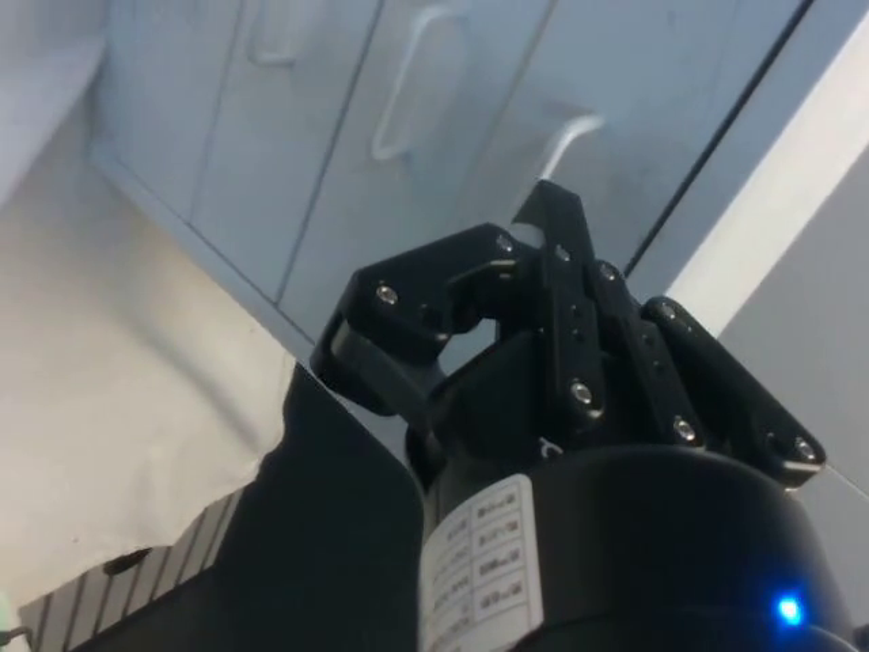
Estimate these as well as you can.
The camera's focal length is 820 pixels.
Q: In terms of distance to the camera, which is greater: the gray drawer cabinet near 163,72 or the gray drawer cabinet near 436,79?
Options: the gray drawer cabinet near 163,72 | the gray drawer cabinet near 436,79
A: the gray drawer cabinet near 163,72
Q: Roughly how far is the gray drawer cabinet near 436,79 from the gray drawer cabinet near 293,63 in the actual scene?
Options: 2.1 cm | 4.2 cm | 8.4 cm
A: 8.4 cm
